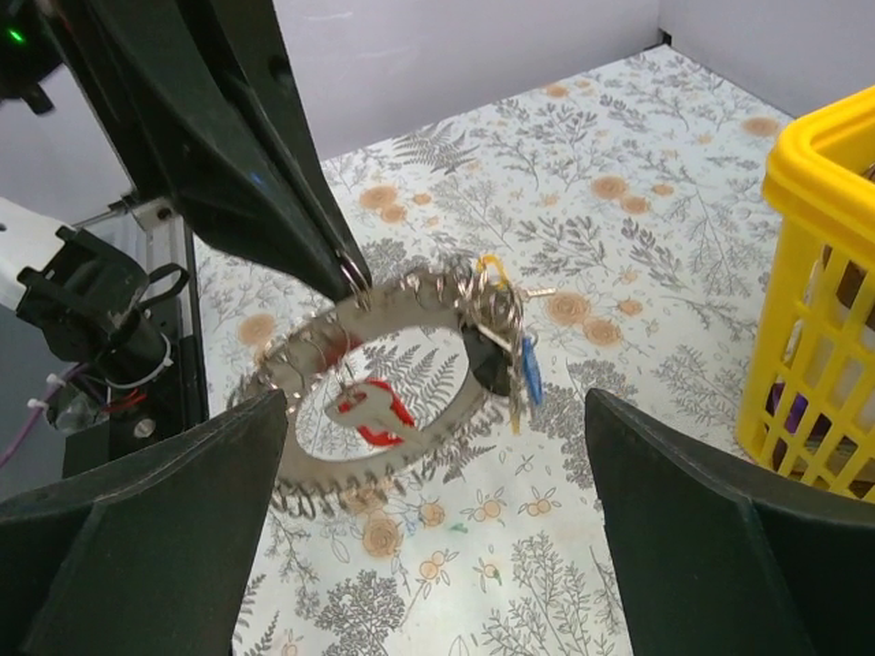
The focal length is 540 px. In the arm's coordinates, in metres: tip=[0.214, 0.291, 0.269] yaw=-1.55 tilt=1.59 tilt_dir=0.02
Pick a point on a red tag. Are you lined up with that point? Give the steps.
Red tag: pixel (384, 438)
Spot straight below the gripper: (498, 624)
Error right in the image ≈ -0.031 m
Error up in the image ≈ 0.030 m
Image right, in the arm's axes = (cos(yaw), sin(yaw)) = (cos(-1.55), sin(-1.55)) = (0.021, -1.000)
Image up, in the arm's axes = (-sin(yaw), cos(yaw)) = (1.000, 0.021)
Move = error right × image right + error up × image up = -0.031 × (0.021, -1.000) + 0.030 × (1.000, 0.021) = (0.029, 0.032) m
Target = tip + move = (0.214, 0.291) + (0.029, 0.032) = (0.243, 0.323) m
Length of the move = √(0.029² + 0.032²) = 0.043 m
Lined up (within 0.02 m)? 0.043 ≥ 0.02, so no
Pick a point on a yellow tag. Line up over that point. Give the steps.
Yellow tag: pixel (484, 260)
Spot straight below the gripper: (498, 624)
Error right in the image ≈ 0.010 m (measured in the arm's xy plane; from this camera angle, the point appears left of the landing spot)
Error up in the image ≈ 0.319 m
Image right, in the arm's axes = (cos(yaw), sin(yaw)) = (cos(-1.55), sin(-1.55)) = (0.021, -1.000)
Image up, in the arm's axes = (-sin(yaw), cos(yaw)) = (1.000, 0.021)
Move = error right × image right + error up × image up = 0.010 × (0.021, -1.000) + 0.319 × (1.000, 0.021) = (0.319, -0.003) m
Target = tip + move = (0.214, 0.291) + (0.319, -0.003) = (0.533, 0.288) m
Length of the move = √(0.319² + (-0.003)²) = 0.319 m
Lined up already (within 0.02 m)? 0.319 ≥ 0.02, so no
